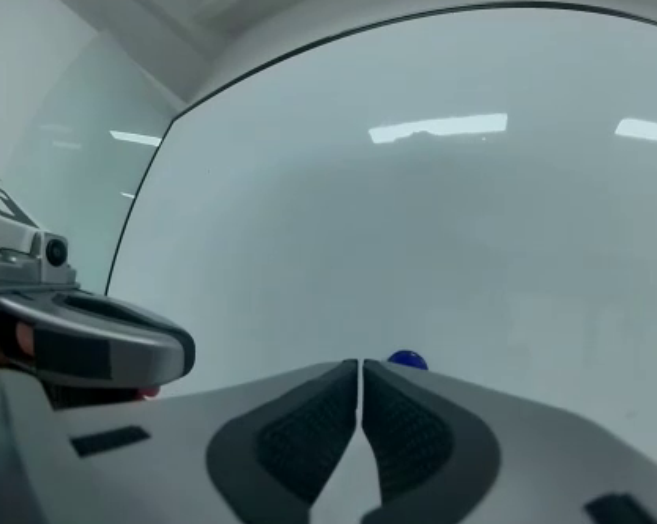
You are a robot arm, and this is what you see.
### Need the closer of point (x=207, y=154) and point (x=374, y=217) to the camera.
Point (x=374, y=217)

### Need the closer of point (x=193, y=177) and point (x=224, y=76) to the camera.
Point (x=193, y=177)

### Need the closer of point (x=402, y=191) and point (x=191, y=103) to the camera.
Point (x=402, y=191)

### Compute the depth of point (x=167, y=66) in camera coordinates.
148.4 cm

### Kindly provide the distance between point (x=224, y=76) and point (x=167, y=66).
63.5 cm

